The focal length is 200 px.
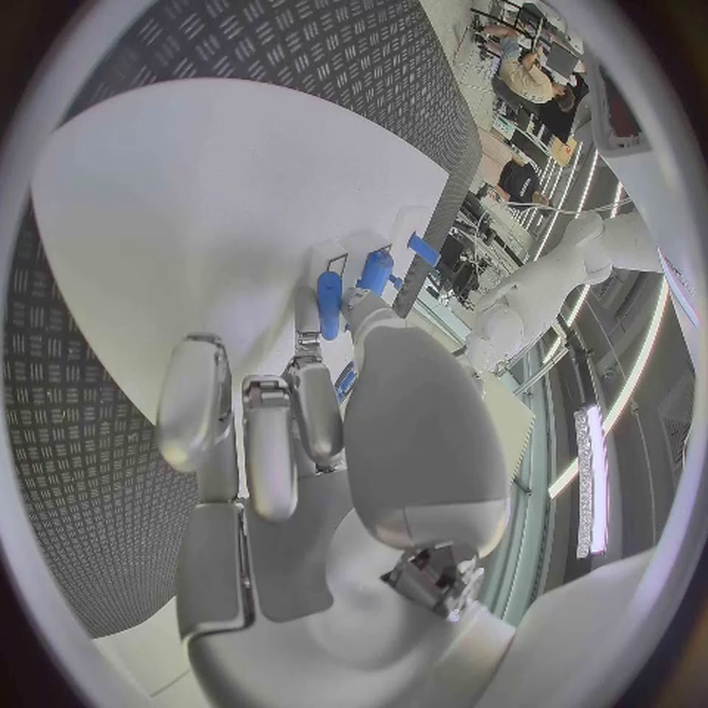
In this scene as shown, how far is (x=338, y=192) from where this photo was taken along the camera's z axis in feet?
0.327

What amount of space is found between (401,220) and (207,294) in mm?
191

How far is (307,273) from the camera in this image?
4.67 inches

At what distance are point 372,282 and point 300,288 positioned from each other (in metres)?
0.055

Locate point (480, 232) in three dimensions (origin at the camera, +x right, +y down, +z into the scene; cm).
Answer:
(49.7, -36.5, 59.3)

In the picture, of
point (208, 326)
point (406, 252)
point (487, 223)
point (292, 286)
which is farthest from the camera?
point (487, 223)

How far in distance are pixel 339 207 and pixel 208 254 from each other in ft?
0.256

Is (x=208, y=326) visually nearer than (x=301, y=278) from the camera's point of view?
Yes

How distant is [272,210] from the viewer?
7.4 cm

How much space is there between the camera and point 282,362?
152mm

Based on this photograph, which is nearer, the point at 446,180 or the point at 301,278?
the point at 301,278

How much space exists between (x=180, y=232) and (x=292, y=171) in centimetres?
5.0

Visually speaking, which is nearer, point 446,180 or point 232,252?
point 232,252

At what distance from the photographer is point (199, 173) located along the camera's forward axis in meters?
0.043

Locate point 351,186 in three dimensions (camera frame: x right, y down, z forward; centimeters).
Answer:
(0.3, -8.1, 10.5)

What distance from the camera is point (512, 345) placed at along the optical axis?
28.1 cm

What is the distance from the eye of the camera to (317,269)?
0.115 meters

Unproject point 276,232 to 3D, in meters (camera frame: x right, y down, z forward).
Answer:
(-0.033, -0.046, 0.083)

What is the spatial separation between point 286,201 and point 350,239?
0.201 feet

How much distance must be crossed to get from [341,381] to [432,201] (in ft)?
0.923

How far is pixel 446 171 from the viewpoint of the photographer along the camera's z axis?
0.224m

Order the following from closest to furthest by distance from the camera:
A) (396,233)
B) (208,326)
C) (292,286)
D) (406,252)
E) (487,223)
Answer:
(208,326), (292,286), (396,233), (406,252), (487,223)

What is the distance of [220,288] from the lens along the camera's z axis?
0.074 meters
